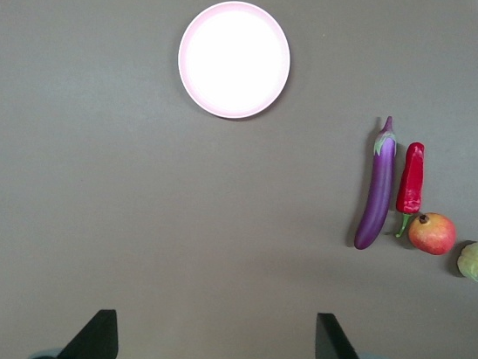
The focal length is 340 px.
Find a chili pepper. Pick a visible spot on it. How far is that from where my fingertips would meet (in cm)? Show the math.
Where the fingertips would meet: at (217, 332), depth: about 16.4 cm
Chili pepper: at (408, 200), depth: about 61.6 cm
Ahead = object depth - fingertip depth = 61.6 - 16.4 = 45.2 cm
Right of the fingertips: about 32.3 cm
Down from the fingertips: about -7.0 cm
Straight-line distance = sqrt(ahead^2 + right^2 + down^2) = sqrt(45.2^2 + 32.3^2 + (-7.0)^2) = 56.0 cm
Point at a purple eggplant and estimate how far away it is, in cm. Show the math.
Location: (378, 204)
Edges: (366, 247), (392, 126)
Size in the image = sqrt((392 - 366)^2 + (247 - 126)^2) = 124 px
Physical size: about 22.6 cm
Distance = focal length * physical size / size in the image = 340 * 22.6 / 124 = 62.0 cm
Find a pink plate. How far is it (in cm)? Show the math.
Location: (234, 51)
Edges: (178, 59), (289, 59)
Size in the image = 289 - 178 = 111 px
Physical size: about 19.8 cm
Distance = focal length * physical size / size in the image = 340 * 19.8 / 111 = 60.6 cm
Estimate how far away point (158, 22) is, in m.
0.611
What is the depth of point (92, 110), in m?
0.634
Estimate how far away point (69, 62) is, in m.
0.621
